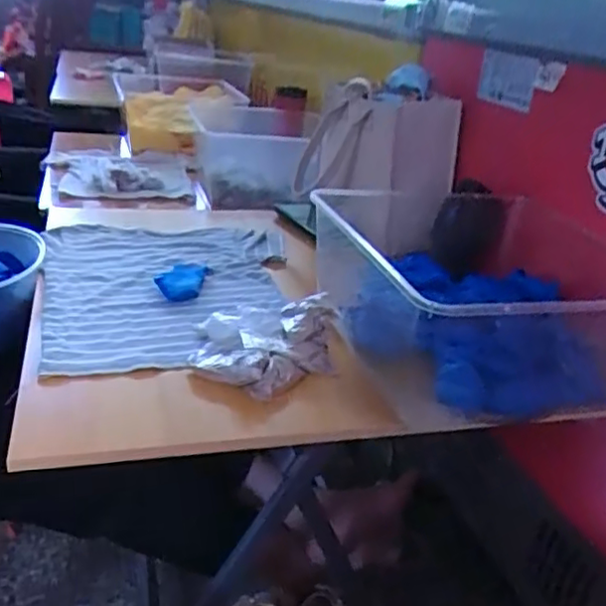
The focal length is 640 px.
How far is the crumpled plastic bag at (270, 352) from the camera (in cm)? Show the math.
Opposite edges: (189, 364), (328, 339)
Physical span: about 14.0 cm
Apparent span = sqrt((328 - 189)^2 + (364 - 339)^2) = 141 px
Depth = focal length * physical span / apparent span = 640 * 14.0 / 141 = 63.5 cm
